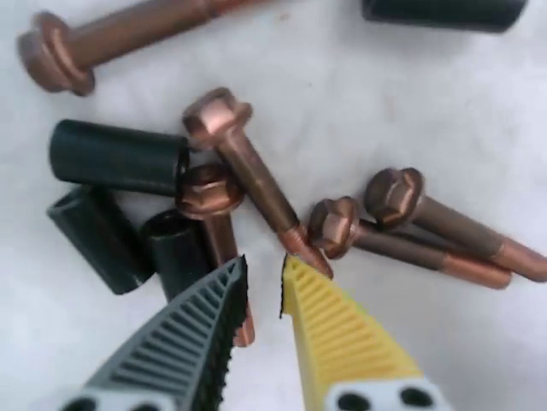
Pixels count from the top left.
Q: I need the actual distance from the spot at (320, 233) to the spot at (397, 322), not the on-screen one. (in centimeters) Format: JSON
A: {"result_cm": 5.9}
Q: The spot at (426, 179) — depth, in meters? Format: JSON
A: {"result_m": 0.127}
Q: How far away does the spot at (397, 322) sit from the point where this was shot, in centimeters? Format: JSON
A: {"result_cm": 15.7}
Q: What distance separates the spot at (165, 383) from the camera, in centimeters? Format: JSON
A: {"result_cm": 8.0}
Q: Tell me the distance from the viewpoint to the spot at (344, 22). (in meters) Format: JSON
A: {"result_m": 0.106}
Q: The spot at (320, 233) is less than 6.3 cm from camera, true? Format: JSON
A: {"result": false}
